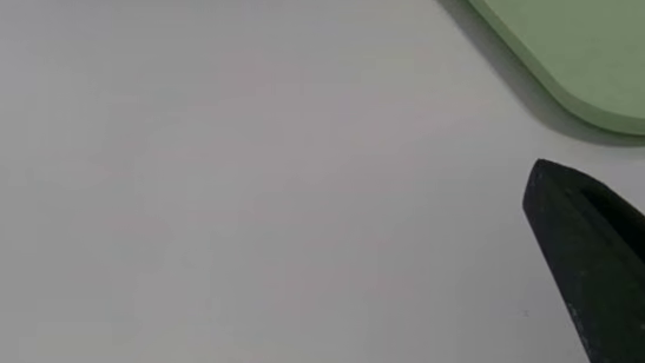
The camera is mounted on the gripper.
The front-to-back separation from the spot at (629,224) back to the spot at (209,244) is 6.7 inches.
The front-to-back separation from the spot at (283,349) back to the spot at (30,182) is 2.1 inches.
The spot at (341,262) is at a depth of 10.8 inches.
Judging by eye, the spot at (341,266) is 10.7 inches from the camera.
The vector from the spot at (209,244) to the spot at (283,349) has a length of 2.1 inches.
The depth of the spot at (334,299) is 10.3 inches.
